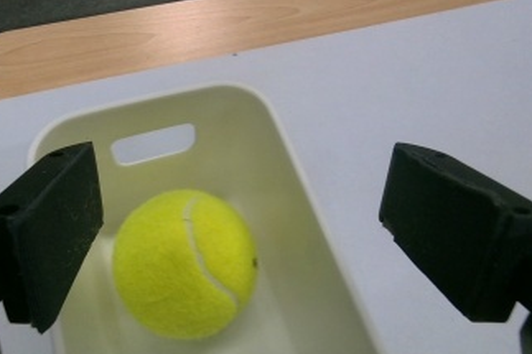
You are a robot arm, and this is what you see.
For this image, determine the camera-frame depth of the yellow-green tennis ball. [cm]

14.9 cm

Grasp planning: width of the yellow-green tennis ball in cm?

6.8 cm

